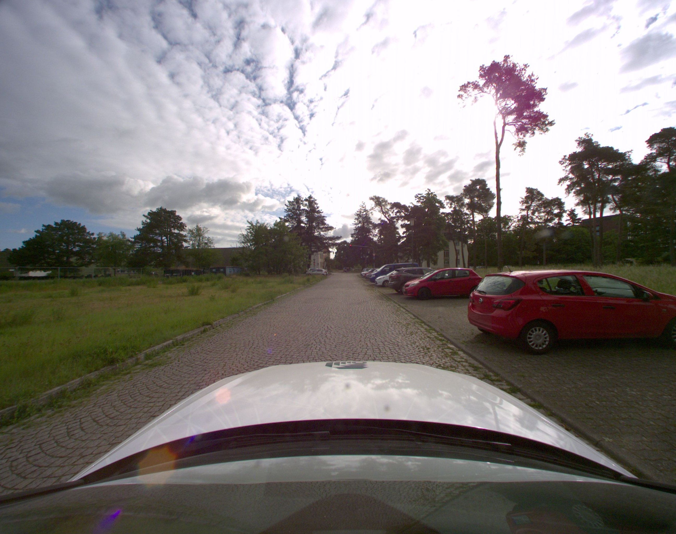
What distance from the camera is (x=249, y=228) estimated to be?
46.2 m

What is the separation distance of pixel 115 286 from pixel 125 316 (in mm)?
18127

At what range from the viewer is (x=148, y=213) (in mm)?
69490

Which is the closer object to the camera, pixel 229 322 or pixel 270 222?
pixel 229 322

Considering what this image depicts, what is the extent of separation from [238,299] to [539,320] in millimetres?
11080

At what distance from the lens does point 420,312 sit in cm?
870

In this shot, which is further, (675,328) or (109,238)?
(109,238)

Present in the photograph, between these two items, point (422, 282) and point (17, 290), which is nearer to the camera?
point (422, 282)

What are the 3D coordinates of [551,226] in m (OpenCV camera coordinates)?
(47.82, -8.90, 57.97)

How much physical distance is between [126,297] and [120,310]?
7432 mm

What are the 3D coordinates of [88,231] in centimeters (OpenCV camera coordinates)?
(-7629, -1000, 7596)

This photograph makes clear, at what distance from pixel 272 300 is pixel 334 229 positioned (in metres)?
57.3

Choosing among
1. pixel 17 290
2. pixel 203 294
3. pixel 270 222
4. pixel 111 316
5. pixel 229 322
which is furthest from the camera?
pixel 270 222

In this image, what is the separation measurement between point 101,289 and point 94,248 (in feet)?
228

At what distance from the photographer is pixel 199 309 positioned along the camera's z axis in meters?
9.00

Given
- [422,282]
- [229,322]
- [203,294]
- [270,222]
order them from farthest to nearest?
[270,222] → [203,294] → [422,282] → [229,322]

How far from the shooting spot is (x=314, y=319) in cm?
772

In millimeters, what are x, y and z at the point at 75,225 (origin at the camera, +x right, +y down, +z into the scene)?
(-77065, -11480, 72977)

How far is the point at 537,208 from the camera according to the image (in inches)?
2556

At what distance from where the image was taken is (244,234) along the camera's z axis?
152 feet

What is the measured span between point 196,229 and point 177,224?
9.45m

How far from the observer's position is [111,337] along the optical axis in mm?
5047

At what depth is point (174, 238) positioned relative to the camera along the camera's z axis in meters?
76.6
